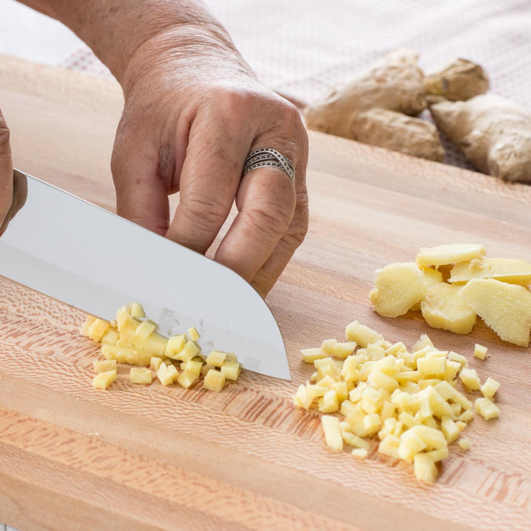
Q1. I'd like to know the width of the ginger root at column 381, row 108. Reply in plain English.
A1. 2.1 inches wide.

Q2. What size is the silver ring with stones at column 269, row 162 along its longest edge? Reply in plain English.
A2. 0.8 inches, roughly.

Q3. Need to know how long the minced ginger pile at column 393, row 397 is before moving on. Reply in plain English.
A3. That's around 3.0 inches.

